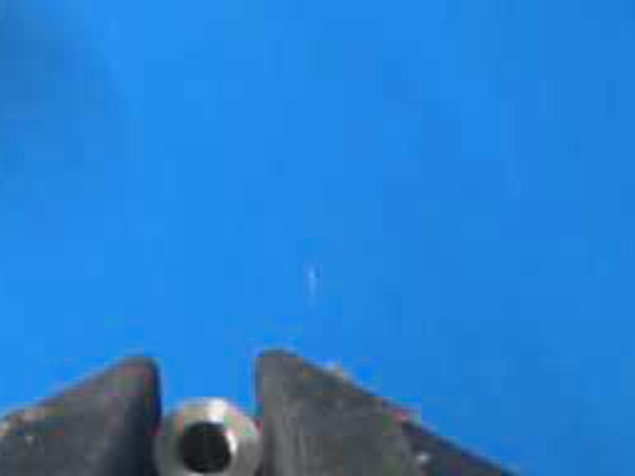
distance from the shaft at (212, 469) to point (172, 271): 4.5 in
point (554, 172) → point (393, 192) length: 1.2 in
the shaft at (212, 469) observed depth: 6.1 in
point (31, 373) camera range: 10.0 in
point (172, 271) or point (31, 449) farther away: Point (172, 271)
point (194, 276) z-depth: 10.6 in
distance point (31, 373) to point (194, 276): 1.3 in
